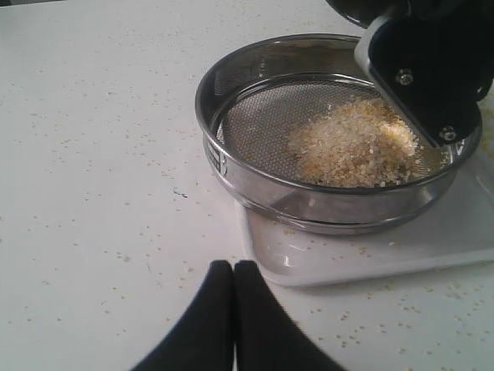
If the gripper moves 60 centimetres in the direction it points, is it still short of the sieve, or not?
No.

Compute the lateral displacement of the white tray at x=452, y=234 from the center of the fingertips.
15.3 centimetres right.

How far forward must the end effector still travel before its fingertips draw level with the white tray?
15.2 centimetres.

Give the horizontal offset in the image from the fingertips to the sieve.
4.3 centimetres right.

